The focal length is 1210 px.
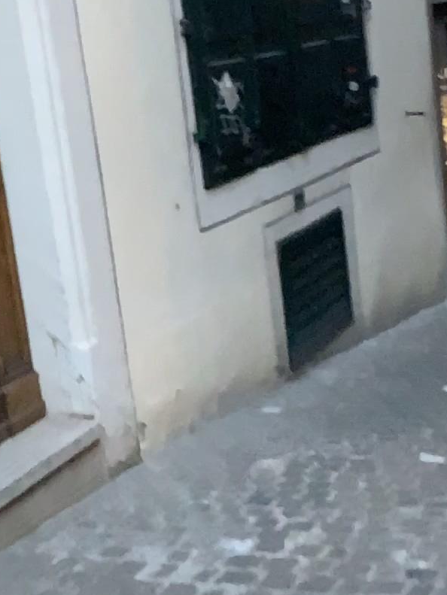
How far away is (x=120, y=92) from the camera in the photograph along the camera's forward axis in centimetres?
441

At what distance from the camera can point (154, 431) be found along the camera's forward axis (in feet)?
15.1

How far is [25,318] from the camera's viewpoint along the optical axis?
13.6 ft

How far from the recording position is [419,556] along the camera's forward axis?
3.40 m

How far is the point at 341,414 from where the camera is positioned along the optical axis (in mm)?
4927

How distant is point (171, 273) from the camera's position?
4.66 m

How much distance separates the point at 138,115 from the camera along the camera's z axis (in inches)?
177

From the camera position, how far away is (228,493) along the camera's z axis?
406 cm

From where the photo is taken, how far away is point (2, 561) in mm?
3606
